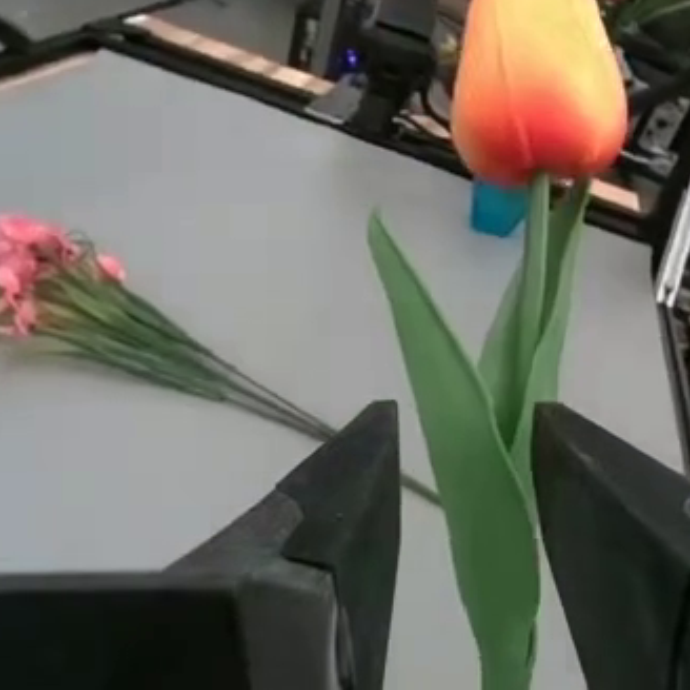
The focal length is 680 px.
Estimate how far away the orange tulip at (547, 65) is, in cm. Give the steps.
Actual size ≈ 2.9 cm
Endpoints: (459, 65), (617, 65)
Apparent size = 617 - 459 = 158 px
Depth = focal length · actual size / apparent size = 680 · 2.9 / 158 = 12.5 cm
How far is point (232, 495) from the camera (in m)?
0.383
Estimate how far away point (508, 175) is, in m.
0.127
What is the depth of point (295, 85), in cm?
91.7
